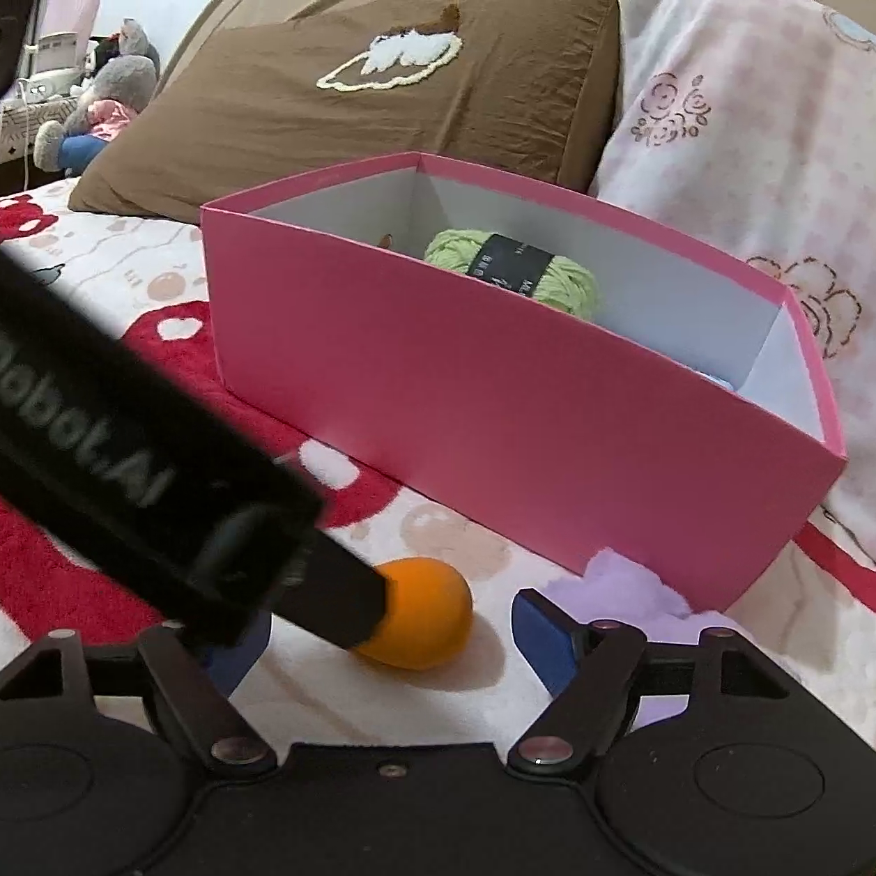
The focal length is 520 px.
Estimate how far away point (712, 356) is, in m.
0.292
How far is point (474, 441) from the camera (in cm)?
20.1
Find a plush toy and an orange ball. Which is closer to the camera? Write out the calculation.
Plush toy: at (119, 93), depth ≈ 78.8 cm
Orange ball: at (425, 627), depth ≈ 16.8 cm
Depths: 16.8 < 78.8
Closer: orange ball
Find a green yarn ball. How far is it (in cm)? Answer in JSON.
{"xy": [568, 288], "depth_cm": 28.2}
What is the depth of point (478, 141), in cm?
32.8
